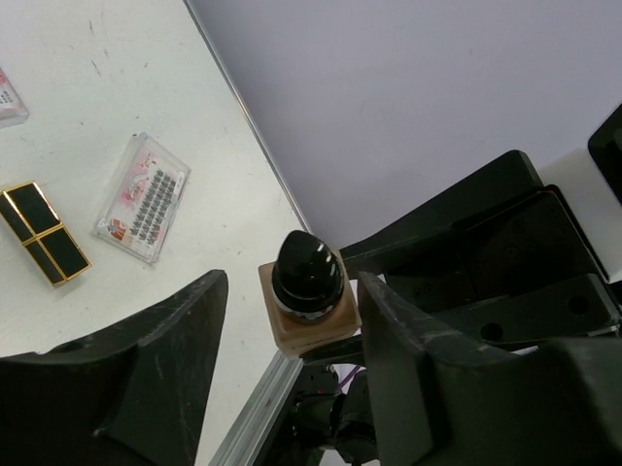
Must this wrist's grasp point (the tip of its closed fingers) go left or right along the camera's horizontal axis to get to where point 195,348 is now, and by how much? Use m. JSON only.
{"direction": "left", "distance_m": 0.026}

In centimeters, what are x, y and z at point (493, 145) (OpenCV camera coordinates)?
(25.5, -12.3, 50.9)

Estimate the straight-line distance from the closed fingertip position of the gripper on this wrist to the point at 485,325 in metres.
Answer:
0.083

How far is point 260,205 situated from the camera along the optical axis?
0.521 metres

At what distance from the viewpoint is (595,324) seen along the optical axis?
0.459 ft

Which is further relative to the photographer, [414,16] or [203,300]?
[414,16]

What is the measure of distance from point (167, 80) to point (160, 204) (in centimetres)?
15.5

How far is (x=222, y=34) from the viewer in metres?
0.561

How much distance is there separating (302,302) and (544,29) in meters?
0.493

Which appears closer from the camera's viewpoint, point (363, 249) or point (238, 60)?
point (363, 249)

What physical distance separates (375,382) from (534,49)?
1.616ft

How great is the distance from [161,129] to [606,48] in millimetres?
498

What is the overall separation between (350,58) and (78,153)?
14.37 inches

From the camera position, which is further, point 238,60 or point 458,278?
point 238,60

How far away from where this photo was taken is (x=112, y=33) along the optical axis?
15.19 inches

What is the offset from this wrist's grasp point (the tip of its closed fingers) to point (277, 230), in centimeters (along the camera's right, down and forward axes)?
(-3.2, -2.5, 39.1)

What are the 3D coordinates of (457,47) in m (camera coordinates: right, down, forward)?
(0.191, -0.236, 0.469)

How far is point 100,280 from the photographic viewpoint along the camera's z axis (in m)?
0.317

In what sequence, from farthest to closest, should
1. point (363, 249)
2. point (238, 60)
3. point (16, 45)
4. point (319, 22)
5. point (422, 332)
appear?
1. point (238, 60)
2. point (319, 22)
3. point (16, 45)
4. point (363, 249)
5. point (422, 332)

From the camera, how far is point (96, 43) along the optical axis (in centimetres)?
36.8

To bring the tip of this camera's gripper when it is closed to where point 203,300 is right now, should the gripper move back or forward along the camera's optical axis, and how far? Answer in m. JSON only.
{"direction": "back", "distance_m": 0.030}

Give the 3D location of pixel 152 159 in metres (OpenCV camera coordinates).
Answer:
(-0.155, -0.079, 0.390)

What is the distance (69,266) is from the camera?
0.279 m

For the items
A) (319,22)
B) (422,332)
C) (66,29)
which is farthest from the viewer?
(319,22)

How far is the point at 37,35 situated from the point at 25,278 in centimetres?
20.9

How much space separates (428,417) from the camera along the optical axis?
61 millimetres

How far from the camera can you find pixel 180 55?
1.509ft
